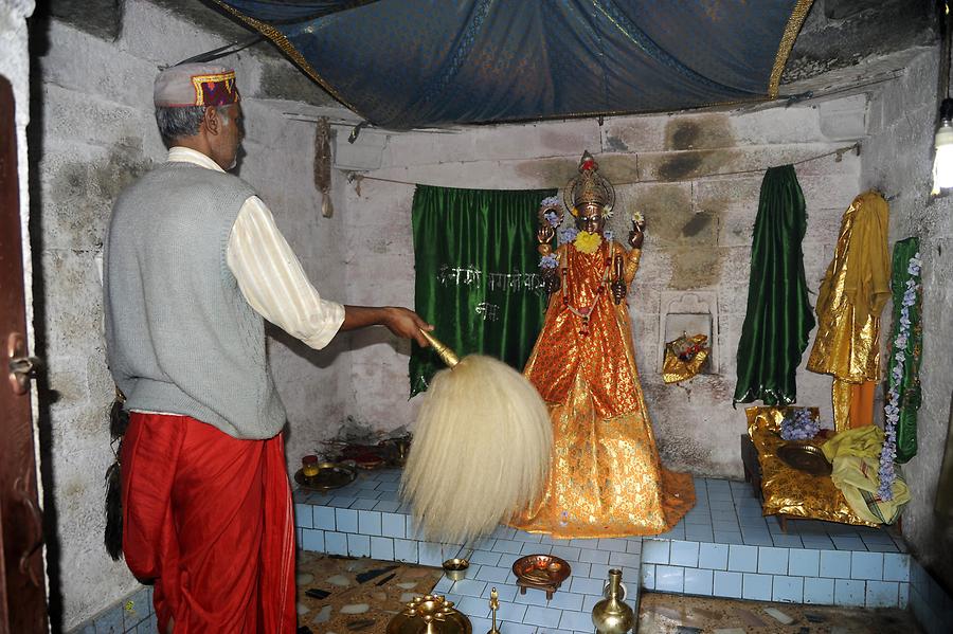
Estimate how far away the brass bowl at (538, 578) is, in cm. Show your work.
Opposite edges: (512, 570), (571, 570)
True size ≈ 35.6 cm
Apparent size = 571 − 512 = 59 px
Focal length ≈ 610 px
Distance from the camera = focal length × true size / apparent size = 610 × 35.6 / 59 = 368.1 cm
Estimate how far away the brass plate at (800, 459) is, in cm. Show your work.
Opposite edges: (776, 450), (832, 466)
True size ≈ 42.4 cm
Apparent size = √((832 − 776)² + (466 − 450)²) = 58 px
Distance from the camera = focal length × true size / apparent size = 610 × 42.4 / 58 = 445.9 cm
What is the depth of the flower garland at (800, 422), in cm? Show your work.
Opposite edges: (780, 424), (820, 424)
True size ≈ 32.3 cm
Apparent size = 820 − 780 = 40 px
Distance from the camera = focal length × true size / apparent size = 610 × 32.3 / 40 = 492.6 cm
